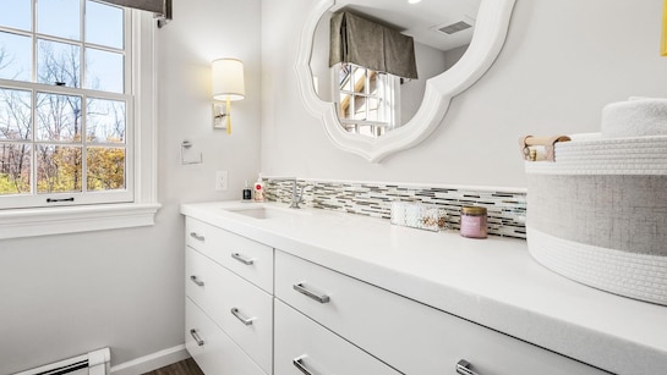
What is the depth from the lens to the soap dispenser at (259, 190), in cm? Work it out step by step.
Edge pixels: (258, 176), (258, 201)
Real size parallel to the image plane: about 17.4 cm
Apparent size = 201 - 176 = 25 px
Focal length: about 320 px
Distance from the camera = focal length * real size / apparent size = 320 * 17.4 / 25 = 222.7 cm
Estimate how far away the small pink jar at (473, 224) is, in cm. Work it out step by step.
Edge pixels: (473, 205), (473, 238)
Real size parallel to the image plane: about 11.2 cm
Apparent size = 238 - 205 = 33 px
Distance from the camera = focal length * real size / apparent size = 320 * 11.2 / 33 = 108.6 cm
